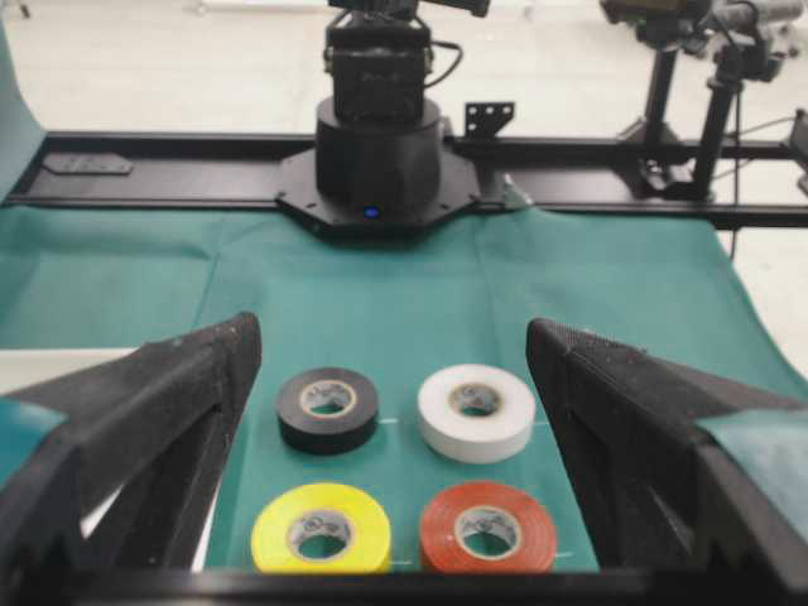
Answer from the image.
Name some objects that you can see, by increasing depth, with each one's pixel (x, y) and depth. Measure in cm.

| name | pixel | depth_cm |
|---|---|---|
| red tape roll | [524, 533] | 43.5 |
| yellow tape roll | [336, 513] | 44.6 |
| black tape roll | [325, 410] | 54.6 |
| white tape roll | [469, 413] | 54.7 |

